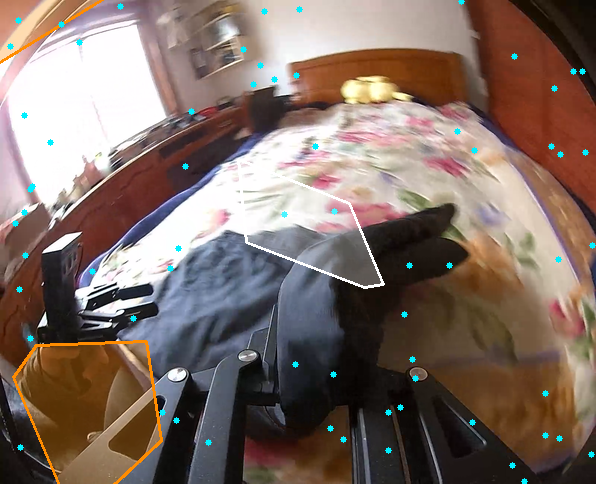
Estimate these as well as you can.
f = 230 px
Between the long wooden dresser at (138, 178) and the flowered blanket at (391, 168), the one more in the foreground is the flowered blanket.
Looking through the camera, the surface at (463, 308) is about 0.223 meters away.
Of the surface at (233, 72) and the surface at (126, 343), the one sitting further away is the surface at (233, 72).
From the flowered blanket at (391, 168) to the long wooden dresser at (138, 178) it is 1.318 meters.
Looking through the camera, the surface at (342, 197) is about 0.494 meters away.
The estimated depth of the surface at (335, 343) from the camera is 0.074 meters.
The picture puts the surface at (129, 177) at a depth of 1.028 meters.
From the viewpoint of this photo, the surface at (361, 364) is 0.074 meters away.
